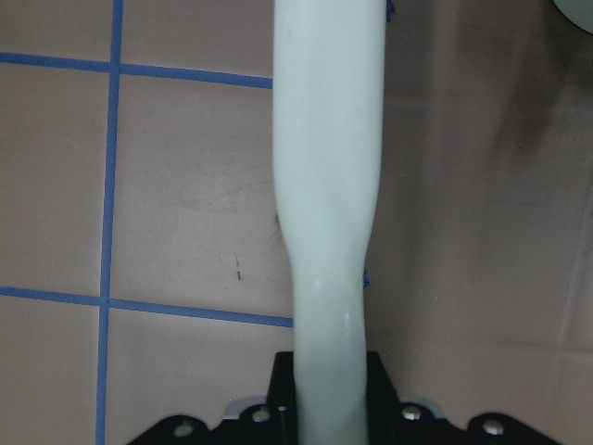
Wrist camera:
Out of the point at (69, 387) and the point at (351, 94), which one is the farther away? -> The point at (69, 387).
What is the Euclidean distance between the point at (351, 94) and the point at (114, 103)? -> 14 inches.
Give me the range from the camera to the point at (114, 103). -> 17 inches.
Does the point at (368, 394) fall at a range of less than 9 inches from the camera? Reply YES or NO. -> YES.
